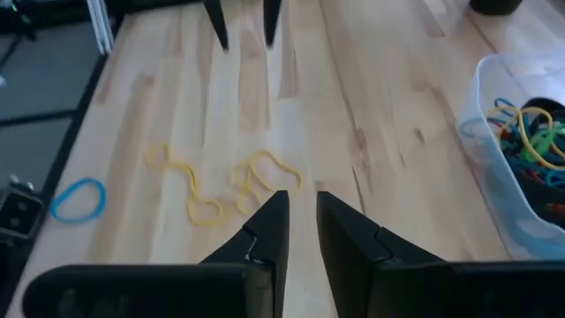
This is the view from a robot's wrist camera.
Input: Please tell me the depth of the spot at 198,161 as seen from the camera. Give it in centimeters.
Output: 35.1
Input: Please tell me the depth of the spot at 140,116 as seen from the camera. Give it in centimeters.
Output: 40.5
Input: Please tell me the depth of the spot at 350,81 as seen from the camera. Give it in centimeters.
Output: 38.9
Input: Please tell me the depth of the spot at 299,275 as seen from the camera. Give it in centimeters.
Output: 26.7
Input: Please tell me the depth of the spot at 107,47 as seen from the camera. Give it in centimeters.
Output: 50.0
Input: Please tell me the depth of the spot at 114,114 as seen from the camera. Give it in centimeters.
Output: 41.3
